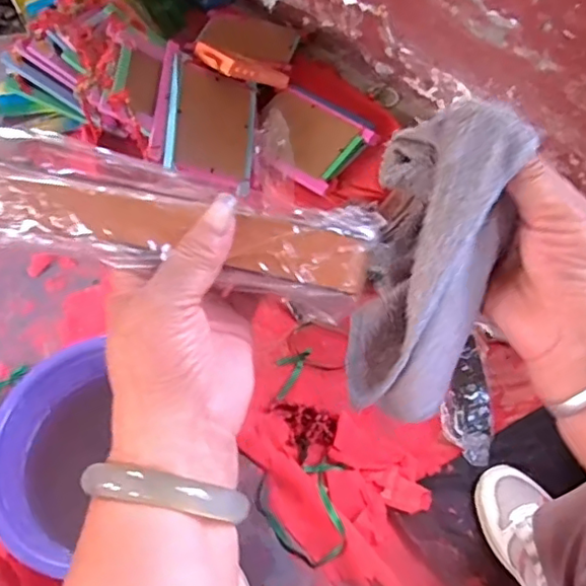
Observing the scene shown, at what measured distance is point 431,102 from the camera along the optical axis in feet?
3.938

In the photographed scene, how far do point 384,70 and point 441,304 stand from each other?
41.05 inches

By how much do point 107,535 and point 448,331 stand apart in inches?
7.06

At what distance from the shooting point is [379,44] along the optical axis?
1.195 meters

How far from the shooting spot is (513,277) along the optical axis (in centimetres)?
31.1

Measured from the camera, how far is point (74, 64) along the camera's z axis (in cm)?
107.7

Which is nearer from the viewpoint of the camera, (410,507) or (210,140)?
(410,507)

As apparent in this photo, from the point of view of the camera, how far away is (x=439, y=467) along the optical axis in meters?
0.808

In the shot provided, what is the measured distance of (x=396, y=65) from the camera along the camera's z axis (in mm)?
1191

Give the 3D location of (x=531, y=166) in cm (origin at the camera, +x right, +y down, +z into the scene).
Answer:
(11.1, -5.9, 28.3)

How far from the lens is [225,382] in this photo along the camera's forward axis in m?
0.290

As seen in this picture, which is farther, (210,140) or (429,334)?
(210,140)

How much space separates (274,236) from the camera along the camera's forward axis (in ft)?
0.956

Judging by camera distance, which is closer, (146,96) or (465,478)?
(465,478)

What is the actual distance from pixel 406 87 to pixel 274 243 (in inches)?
40.28

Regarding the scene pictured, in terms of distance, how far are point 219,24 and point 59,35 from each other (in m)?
0.388

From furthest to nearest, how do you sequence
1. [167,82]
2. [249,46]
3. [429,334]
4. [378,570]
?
[249,46]
[167,82]
[378,570]
[429,334]

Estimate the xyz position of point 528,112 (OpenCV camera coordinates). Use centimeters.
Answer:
(40.6, -31.2, 105.3)

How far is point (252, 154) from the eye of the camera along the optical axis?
1090mm

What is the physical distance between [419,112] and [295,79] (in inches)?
10.06

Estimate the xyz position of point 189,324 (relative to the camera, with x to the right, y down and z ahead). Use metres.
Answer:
(-0.046, 0.014, 0.272)

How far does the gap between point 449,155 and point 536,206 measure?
0.155 ft

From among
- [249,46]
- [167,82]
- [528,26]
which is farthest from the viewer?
[249,46]
